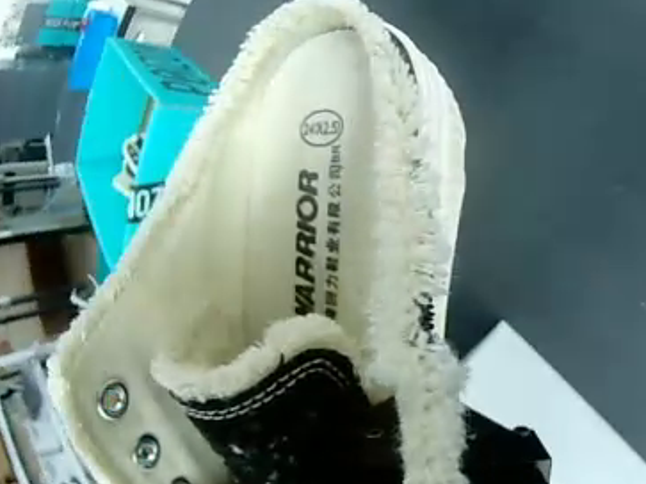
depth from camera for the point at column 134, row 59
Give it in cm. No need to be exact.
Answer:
49
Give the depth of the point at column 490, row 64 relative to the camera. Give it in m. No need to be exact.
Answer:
0.30
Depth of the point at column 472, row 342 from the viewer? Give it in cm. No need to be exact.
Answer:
33
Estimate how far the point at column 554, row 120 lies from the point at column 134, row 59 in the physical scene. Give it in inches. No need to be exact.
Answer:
23
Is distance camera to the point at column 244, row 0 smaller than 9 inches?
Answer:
No
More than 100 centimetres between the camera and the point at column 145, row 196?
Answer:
No
